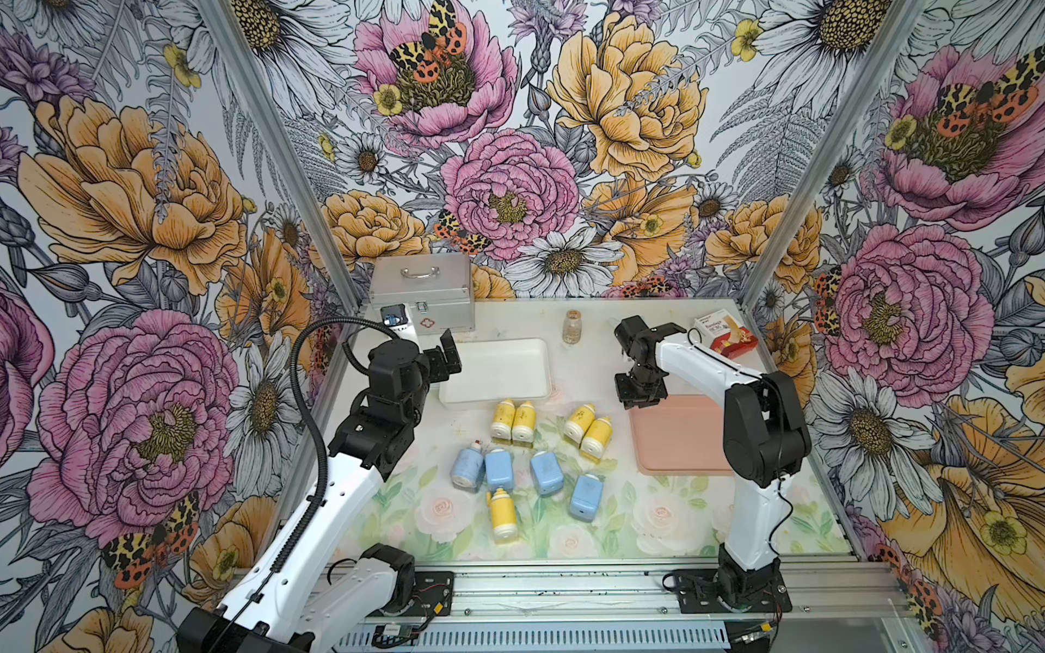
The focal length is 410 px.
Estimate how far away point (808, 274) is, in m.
1.010
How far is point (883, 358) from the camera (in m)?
0.799
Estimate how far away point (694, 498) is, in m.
0.870
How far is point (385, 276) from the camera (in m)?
1.081
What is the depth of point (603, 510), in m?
0.854
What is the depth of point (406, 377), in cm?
54.4
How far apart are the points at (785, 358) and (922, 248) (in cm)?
44.4
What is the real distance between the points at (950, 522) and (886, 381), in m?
0.247
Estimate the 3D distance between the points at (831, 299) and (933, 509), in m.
0.444
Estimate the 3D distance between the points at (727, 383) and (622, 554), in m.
0.438
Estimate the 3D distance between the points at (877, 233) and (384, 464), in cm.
97.4
